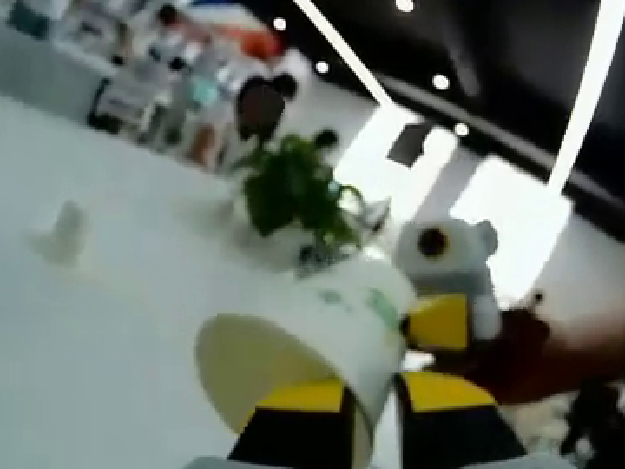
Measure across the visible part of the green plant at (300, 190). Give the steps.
Real size ≈ 26.4 cm
Endpoints: (288, 135), (311, 234)
Size in the image = √((311 − 288)² + (234 − 135)²) = 102 px
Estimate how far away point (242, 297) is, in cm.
63.5
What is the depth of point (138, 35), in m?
3.676
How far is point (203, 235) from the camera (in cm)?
78.2
